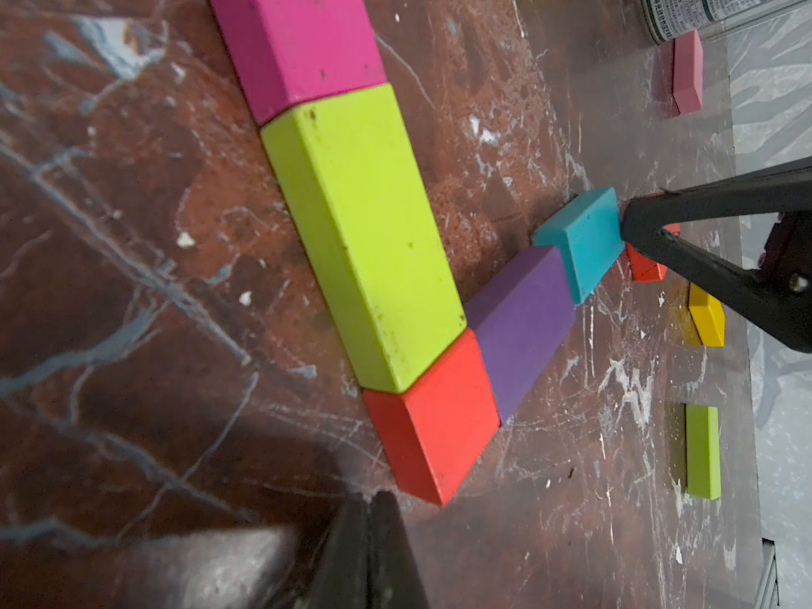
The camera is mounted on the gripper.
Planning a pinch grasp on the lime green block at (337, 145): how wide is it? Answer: 32 millimetres
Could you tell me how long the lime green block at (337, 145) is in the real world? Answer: 59 millimetres
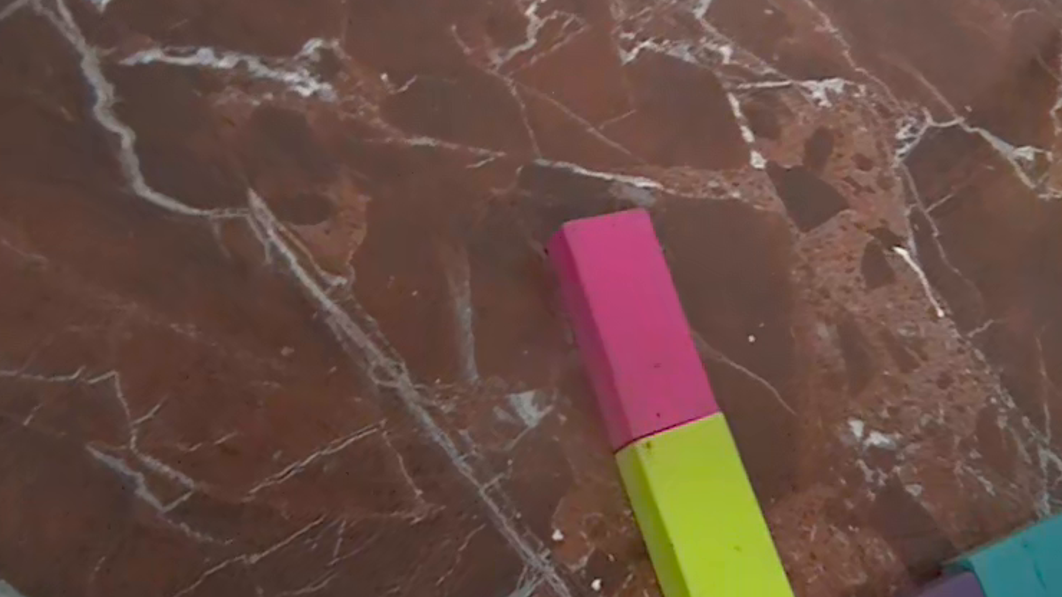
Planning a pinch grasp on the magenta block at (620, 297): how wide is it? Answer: 31 millimetres
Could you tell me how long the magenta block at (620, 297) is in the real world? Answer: 59 millimetres
